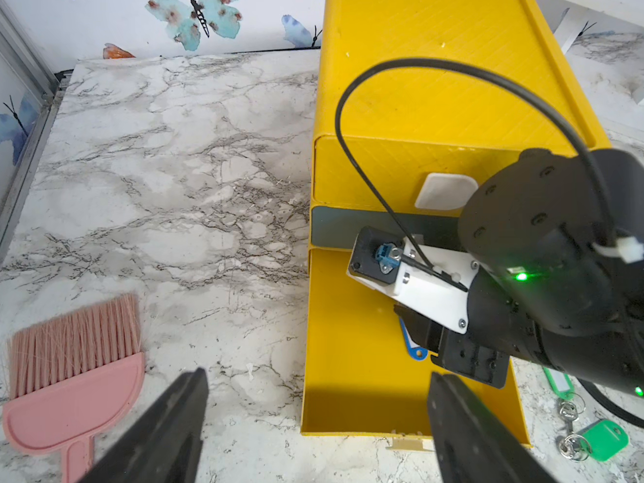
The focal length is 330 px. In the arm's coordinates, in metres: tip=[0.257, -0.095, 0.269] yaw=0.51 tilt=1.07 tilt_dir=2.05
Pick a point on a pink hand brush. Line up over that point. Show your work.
Pink hand brush: pixel (75, 383)
Going straight down, the gripper lands at: (302, 421)
Gap right in the image ≈ -0.217 m
Gap up in the image ≈ 0.030 m
Image right, in the arm's axes = (cos(yaw), sin(yaw)) = (cos(0.51), sin(0.51)) = (0.873, 0.488)
Image up, in the arm's axes = (-sin(yaw), cos(yaw)) = (-0.488, 0.873)
Move = gap right × image right + gap up × image up = -0.217 × (0.873, 0.488) + 0.030 × (-0.488, 0.873) = (-0.204, -0.080) m
Goal = tip + move = (0.257, -0.095) + (-0.204, -0.080) = (0.053, -0.175) m
Length of the move = √((-0.204)² + (-0.080)²) = 0.219 m
Lined up already (within 0.02 m)? 0.219 ≥ 0.02, so no
